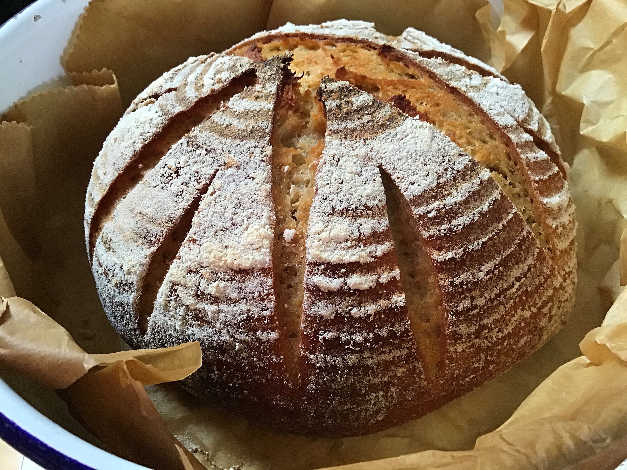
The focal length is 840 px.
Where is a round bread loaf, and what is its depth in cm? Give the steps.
Position in the image: (333, 227)
Edge pixels: (88, 212), (574, 242)
Apparent span = sqrt((574 - 88)**2 + (242 - 212)**2) = 487 px
Physical span ~ 22.0 cm
Distance = focal length * physical span / apparent span = 840 * 22.0 / 487 = 37.9 cm
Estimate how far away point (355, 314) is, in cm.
36.2
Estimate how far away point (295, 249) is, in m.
0.373
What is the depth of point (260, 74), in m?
0.407
